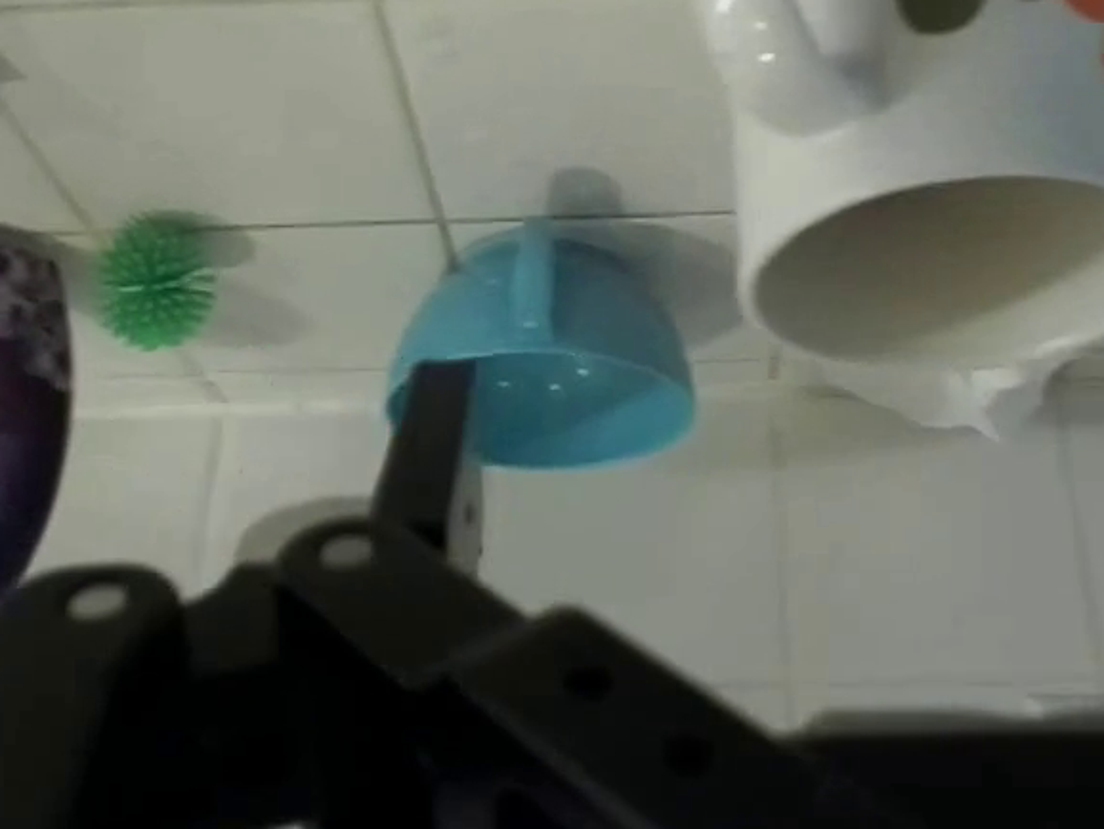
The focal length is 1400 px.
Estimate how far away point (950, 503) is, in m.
0.55
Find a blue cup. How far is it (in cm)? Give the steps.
Location: (556, 402)
Edges: (424, 298), (690, 428)
Size in the image = √((690 − 424)² + (428 − 298)²) = 296 px
True size ≈ 9.8 cm
Depth = focal length × true size ÷ size in the image = 1400 × 9.8 ÷ 296 = 46.4 cm
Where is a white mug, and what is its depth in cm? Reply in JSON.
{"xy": [957, 90], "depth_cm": 26.3}
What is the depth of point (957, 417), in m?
0.52
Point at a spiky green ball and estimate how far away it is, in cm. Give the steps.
Location: (155, 279)
Edges: (155, 214), (155, 348)
Size in the image = 348 − 214 = 134 px
True size ≈ 4.3 cm
Depth = focal length × true size ÷ size in the image = 1400 × 4.3 ÷ 134 = 44.9 cm
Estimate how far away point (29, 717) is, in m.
0.10
